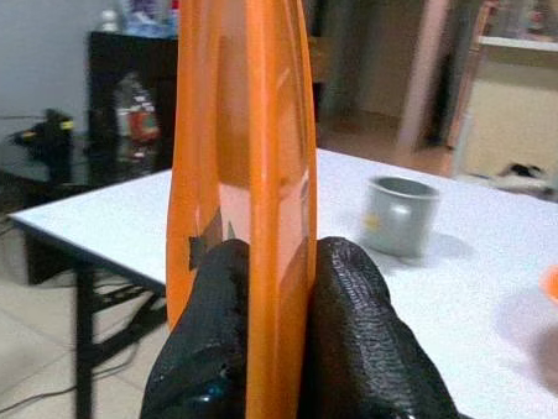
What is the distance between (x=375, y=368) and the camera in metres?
0.062

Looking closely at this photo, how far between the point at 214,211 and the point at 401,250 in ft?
1.489

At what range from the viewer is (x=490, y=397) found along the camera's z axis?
1.254ft

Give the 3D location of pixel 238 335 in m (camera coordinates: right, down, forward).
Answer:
(-0.005, 0.017, 0.066)

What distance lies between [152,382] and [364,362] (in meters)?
0.027

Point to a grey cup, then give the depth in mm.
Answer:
(399, 214), 561 mm

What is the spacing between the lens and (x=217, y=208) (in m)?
0.154

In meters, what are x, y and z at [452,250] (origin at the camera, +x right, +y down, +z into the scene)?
(0.212, 0.051, 0.639)

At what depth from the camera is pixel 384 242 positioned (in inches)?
22.71

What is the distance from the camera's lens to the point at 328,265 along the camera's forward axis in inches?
3.17

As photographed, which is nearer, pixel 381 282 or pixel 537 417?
pixel 381 282

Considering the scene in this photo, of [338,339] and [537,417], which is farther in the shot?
[537,417]

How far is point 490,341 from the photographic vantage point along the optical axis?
0.454 meters

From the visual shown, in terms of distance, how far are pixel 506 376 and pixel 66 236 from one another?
444mm

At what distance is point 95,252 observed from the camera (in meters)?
0.513

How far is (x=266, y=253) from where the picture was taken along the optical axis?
0.060 meters

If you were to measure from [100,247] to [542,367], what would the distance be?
1.391ft

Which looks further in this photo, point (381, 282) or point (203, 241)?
point (203, 241)
